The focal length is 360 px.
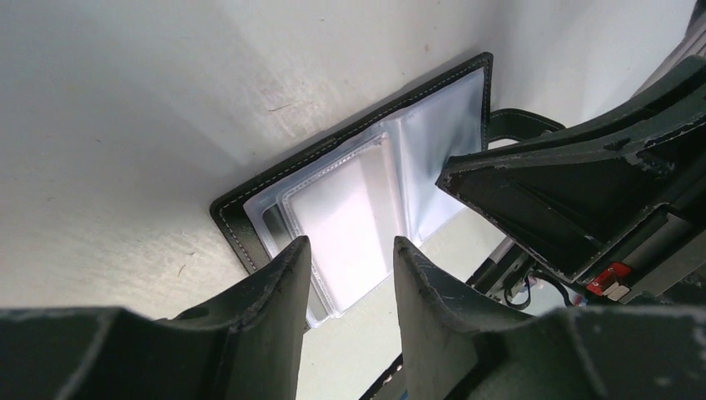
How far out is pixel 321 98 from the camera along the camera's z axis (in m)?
0.143

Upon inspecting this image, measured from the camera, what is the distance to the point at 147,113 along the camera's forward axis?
10.8 cm

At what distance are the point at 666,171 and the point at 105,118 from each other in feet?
0.652

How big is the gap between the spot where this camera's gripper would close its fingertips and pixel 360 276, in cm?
5.3

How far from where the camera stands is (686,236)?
139 mm

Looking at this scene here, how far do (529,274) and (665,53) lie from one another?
26.1 centimetres

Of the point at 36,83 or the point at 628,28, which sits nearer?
the point at 36,83

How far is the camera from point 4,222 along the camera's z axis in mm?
100

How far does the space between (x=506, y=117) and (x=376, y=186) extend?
0.340 ft

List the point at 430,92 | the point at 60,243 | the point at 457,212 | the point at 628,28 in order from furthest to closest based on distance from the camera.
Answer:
the point at 628,28 → the point at 457,212 → the point at 430,92 → the point at 60,243

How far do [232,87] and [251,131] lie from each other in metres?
0.017

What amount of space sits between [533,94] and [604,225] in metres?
0.116

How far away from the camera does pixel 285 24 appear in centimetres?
12.0

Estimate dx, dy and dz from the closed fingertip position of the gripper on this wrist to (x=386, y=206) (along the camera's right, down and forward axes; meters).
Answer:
(0.018, -0.015, 0.036)

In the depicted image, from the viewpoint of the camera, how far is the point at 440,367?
6.5 centimetres

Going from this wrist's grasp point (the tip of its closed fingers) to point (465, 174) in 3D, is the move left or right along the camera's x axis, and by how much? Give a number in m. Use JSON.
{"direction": "right", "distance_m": 0.060}

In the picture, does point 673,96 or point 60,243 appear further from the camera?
point 673,96

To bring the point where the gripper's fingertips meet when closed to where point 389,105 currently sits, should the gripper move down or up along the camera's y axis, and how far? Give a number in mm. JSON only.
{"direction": "up", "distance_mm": 62}

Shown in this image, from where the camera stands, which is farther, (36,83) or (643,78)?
(643,78)

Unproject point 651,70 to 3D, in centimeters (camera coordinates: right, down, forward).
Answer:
(29.9, -13.2, 35.7)

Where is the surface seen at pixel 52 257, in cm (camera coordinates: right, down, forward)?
(-9.5, 1.7, 11.1)

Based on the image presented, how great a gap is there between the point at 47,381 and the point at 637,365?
50 mm

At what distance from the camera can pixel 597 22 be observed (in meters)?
0.247

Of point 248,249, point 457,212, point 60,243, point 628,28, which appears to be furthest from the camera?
point 628,28

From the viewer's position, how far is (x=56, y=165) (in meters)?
0.101

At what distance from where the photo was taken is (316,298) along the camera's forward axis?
0.605 feet

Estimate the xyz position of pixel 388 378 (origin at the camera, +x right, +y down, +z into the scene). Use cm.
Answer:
(3.0, 16.1, 32.3)
